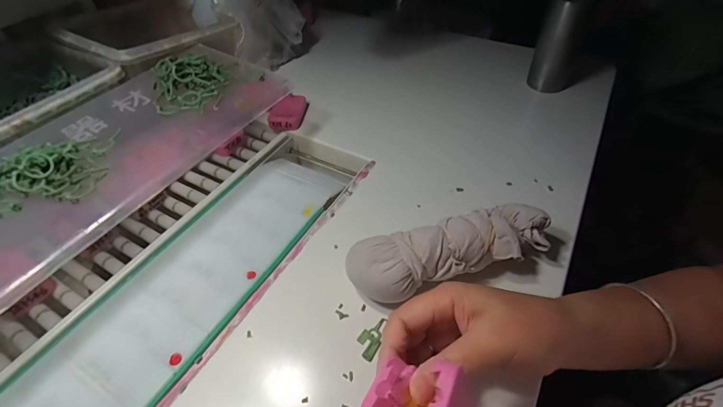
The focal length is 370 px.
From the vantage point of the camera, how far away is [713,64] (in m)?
0.713

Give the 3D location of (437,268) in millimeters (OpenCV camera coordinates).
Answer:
(70, 60, 338)

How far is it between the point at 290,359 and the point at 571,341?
221 mm

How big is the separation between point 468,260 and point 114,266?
37.1cm

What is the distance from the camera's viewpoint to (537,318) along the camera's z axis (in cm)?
22.6

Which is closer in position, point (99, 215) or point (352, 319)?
point (352, 319)

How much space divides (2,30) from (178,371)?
1.724ft

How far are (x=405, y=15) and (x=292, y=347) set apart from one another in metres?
0.694

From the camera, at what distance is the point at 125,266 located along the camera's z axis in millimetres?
396

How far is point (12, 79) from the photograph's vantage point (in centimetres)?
49.2

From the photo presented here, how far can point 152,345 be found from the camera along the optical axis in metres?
0.324

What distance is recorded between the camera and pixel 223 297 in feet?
1.165

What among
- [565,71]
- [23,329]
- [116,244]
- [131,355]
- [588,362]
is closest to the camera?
[588,362]

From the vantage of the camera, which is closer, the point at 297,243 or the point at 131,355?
the point at 131,355

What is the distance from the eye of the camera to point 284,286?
0.371m

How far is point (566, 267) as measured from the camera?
37.7cm

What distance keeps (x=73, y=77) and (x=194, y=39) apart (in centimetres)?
17.3

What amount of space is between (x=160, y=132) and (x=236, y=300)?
28.5cm

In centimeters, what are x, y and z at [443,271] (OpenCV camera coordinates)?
(7.5, 6.3, 33.8)

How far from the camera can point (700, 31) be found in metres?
0.625

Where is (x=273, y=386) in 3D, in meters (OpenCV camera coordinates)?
(-0.074, 0.153, 0.308)

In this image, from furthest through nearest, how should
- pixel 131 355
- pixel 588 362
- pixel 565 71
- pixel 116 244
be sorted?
1. pixel 565 71
2. pixel 116 244
3. pixel 131 355
4. pixel 588 362

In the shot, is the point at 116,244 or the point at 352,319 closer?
the point at 352,319
